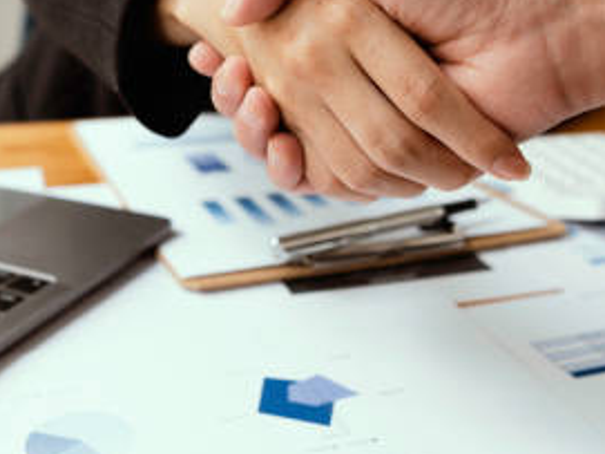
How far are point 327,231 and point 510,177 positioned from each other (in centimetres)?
11

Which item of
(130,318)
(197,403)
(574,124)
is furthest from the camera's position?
(574,124)

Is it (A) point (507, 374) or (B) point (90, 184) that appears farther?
(B) point (90, 184)

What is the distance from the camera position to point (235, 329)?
468 millimetres

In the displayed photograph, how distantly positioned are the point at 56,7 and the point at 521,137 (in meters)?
0.39

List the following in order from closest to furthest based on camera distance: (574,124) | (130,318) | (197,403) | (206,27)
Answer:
(197,403) < (130,318) < (206,27) < (574,124)

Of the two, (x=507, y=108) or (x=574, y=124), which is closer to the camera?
(x=507, y=108)

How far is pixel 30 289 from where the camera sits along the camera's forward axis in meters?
0.47

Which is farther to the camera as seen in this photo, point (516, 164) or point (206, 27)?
point (206, 27)

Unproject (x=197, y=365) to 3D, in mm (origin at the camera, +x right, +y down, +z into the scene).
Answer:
(-51, 67, 431)

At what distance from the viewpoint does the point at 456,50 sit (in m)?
0.49

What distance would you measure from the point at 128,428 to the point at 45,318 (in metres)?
0.10

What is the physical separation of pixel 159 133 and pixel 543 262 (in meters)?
0.27

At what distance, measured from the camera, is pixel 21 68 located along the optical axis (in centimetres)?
105

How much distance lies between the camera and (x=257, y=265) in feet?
1.74

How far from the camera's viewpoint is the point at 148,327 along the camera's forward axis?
0.47m

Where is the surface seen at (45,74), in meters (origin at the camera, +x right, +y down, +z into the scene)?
(-0.29, -0.17, 0.99)

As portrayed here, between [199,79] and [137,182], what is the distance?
9 centimetres

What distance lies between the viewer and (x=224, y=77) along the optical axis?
0.57 metres

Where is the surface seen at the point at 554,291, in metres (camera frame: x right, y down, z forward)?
(0.15, 0.04, 0.53)

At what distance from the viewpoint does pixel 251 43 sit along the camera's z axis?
0.55 metres

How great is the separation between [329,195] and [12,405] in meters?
0.27

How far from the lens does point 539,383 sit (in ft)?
1.40
